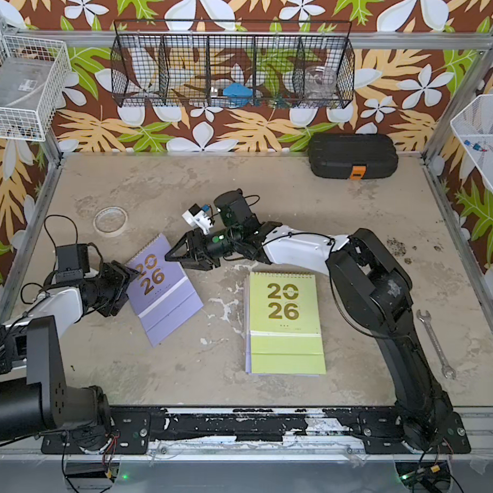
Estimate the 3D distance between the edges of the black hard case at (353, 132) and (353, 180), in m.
0.168
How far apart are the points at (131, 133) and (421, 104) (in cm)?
86.8
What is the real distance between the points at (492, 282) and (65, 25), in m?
1.235
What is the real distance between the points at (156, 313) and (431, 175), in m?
0.948
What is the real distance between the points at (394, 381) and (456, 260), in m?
0.492
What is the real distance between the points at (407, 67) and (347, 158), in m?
0.284
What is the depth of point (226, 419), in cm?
77.8
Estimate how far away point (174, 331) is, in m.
0.862
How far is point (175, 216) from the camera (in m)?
1.088
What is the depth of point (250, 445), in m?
0.748
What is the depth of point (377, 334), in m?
0.587
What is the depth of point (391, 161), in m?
1.145
